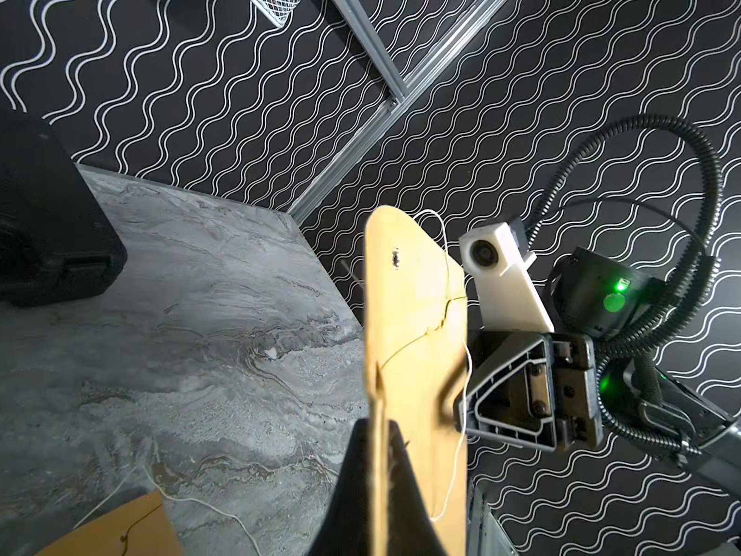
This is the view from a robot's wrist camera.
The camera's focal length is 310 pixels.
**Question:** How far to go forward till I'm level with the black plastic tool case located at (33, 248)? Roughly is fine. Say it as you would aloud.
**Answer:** sixteen centimetres

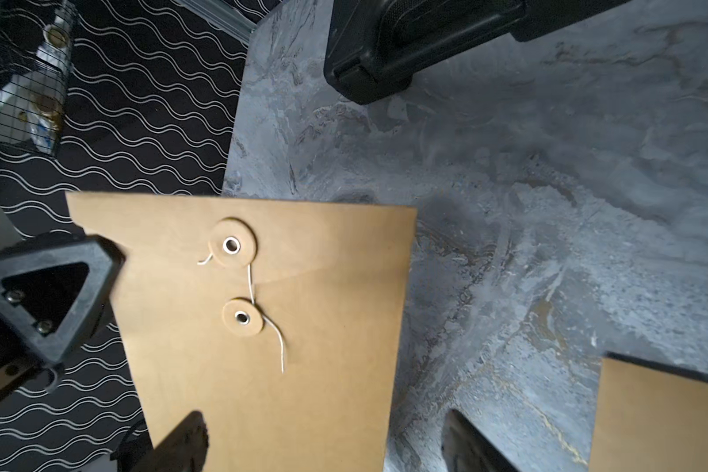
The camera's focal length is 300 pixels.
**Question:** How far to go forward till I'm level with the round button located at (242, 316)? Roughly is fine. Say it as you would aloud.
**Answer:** seven centimetres

